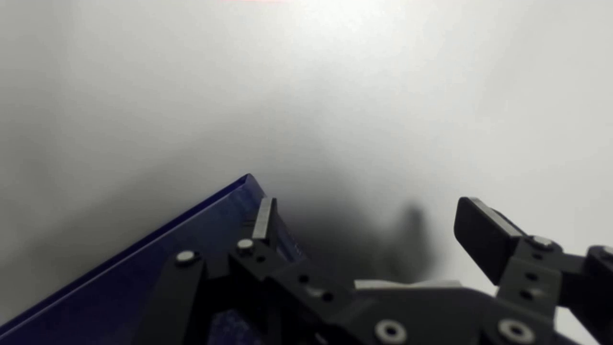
Of point (453, 317) and point (539, 141), which sits deeper in the scene? Answer: point (539, 141)
Estimate the real-world distance between point (185, 139) and point (453, 317). (Unit: cm) Answer: 15.4 centimeters
I'm wondering how far point (162, 106) is from point (539, 141). (Unit: cm) Answer: 21.5 centimeters
Estimate depth: point (210, 35). (Unit: cm) Answer: 17.3 centimeters
How far away does point (162, 106) sit from the point where this was shot in cm? Answer: 17.8 centimeters
distance camera point (425, 221)
(Unit: cm) Answer: 19.6 centimeters
What's the depth of point (527, 136) in this frame in cm? Answer: 19.0 centimeters
More than 35 centimeters between the camera and point (185, 139)? Answer: nope
